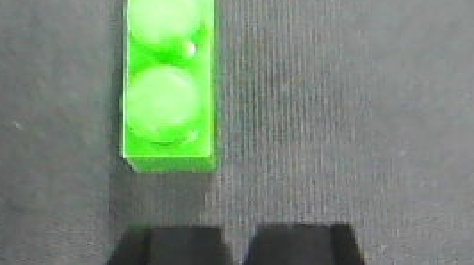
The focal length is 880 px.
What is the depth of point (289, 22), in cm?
33.9
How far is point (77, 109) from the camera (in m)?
0.333
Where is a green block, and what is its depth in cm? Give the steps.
Pixel: (170, 11)
Edge pixels: (125, 73), (214, 73)
Span in the image = 214 - 125 = 89 px
Actual span ≈ 3.1 cm
Depth = focal length * actual span / span in the image = 880 * 3.1 / 89 = 30.7 cm
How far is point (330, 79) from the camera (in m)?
0.332
